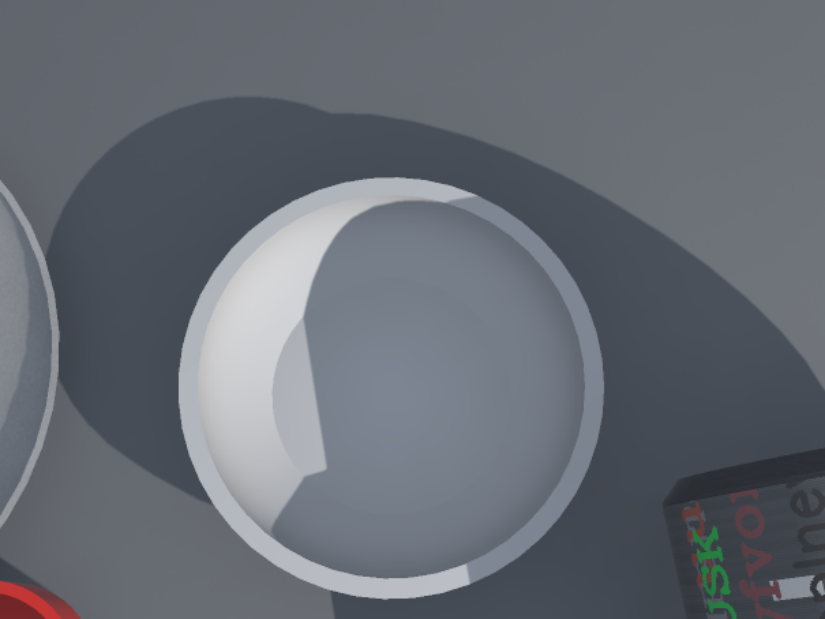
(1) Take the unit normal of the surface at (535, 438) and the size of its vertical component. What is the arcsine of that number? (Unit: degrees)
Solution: 51°
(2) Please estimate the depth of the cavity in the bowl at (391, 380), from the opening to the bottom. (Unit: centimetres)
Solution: 2.1 centimetres
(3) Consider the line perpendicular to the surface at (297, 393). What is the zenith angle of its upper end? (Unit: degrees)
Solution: 0°
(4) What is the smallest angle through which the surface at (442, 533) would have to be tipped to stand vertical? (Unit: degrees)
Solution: 51°
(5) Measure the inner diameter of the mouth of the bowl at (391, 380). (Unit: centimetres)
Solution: 8.5 centimetres
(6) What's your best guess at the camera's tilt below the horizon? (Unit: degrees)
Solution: 78°
